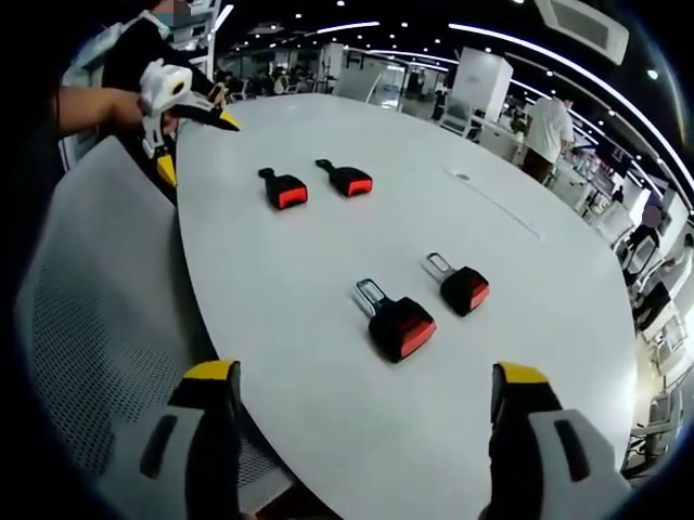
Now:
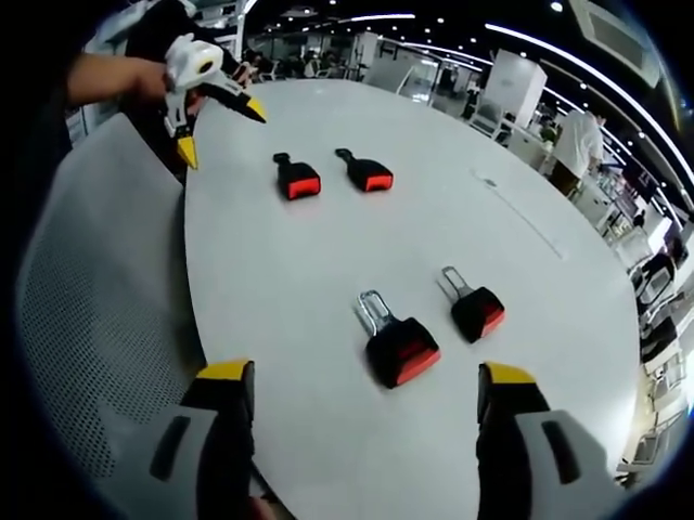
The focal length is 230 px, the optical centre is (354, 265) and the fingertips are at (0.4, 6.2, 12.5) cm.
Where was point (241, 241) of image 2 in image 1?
[239, 249]
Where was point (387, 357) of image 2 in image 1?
[388, 334]
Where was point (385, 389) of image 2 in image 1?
[390, 363]
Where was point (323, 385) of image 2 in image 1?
[333, 365]
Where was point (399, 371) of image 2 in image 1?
[402, 342]
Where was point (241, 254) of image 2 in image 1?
[241, 260]
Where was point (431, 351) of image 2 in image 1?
[426, 323]
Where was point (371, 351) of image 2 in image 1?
[373, 330]
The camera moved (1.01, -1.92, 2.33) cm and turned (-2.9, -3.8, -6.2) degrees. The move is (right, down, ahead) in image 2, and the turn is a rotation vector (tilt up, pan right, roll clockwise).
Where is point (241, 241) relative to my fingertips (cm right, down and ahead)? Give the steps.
Match in image 1: (239, 249)
Lens distortion: small
With the camera's turn undone = (239, 249) rotated by (2.9, 3.8, 6.2) degrees = (260, 227)
Shift in x = 260 - 241 = 19 px
Pixels from centre = 260 - 354 = -94 px
Depth = (focal length * move right - pixels from centre * move ahead) / shift = (230 * 1.01 - (-94) * 2.33) / 19 = (232.3 - (-219.02)) / 19 = 451.32 / 19 = 23.8 cm
Right of the camera ≈ -13.0 cm
Down from the camera ≈ -2.8 cm
Offset = (right, down, depth) - fingertips = (-13.0, -2.8, 23.8) - (0.4, 6.2, 12.5) = (-13.4, -9.0, 11.3) cm
Would the fingertips close on that exact spot? no
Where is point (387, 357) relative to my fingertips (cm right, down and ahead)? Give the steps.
Match in image 1: (388, 334)
Lens distortion: too large to triangulate
Estimated depth ≈ 16.1 cm
Right of the camera ≈ 2.5 cm
Down from the camera ≈ 6.9 cm
Offset = (right, down, depth) - fingertips = (2.5, 6.9, 16.1) - (0.4, 6.2, 12.5) = (2.1, 0.7, 3.6) cm
Would the fingertips close on that exact spot? no
